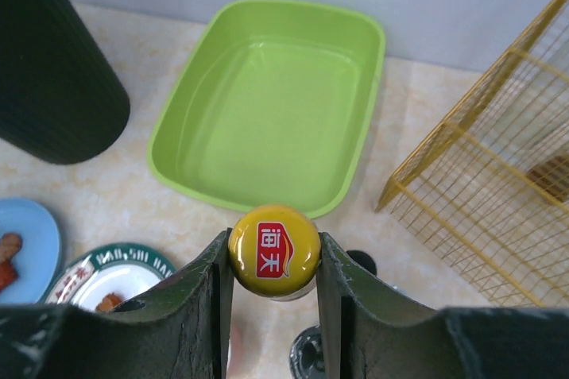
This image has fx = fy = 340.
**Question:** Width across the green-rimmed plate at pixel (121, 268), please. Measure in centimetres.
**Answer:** Looks like 6.5 centimetres.

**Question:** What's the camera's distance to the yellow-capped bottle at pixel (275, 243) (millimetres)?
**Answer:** Approximately 119 millimetres.

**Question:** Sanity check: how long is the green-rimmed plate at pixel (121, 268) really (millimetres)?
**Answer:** Around 162 millimetres long.

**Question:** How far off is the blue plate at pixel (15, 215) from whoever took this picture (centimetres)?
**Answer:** The depth is 50.8 centimetres.

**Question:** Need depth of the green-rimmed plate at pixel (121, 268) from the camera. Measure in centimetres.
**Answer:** Depth: 46.9 centimetres.

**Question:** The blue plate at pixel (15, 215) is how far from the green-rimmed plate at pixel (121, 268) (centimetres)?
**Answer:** Close to 19.6 centimetres.

